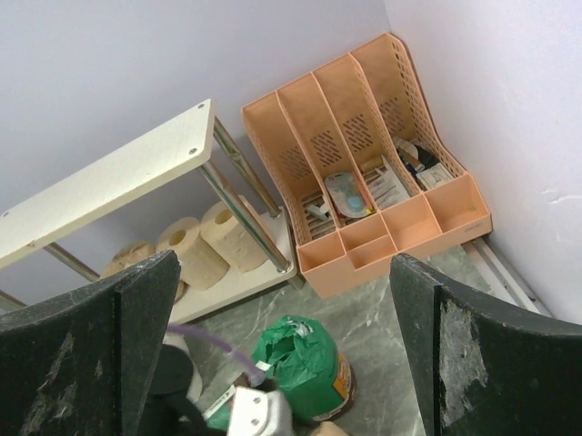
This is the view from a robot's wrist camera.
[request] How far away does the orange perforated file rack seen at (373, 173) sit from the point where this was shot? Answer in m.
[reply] 0.823 m
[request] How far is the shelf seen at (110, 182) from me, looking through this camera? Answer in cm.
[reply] 56.3 cm
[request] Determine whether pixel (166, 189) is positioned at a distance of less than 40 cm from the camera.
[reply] no
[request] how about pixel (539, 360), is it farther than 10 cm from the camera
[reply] no
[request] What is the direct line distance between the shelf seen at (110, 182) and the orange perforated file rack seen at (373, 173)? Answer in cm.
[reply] 53.9 cm
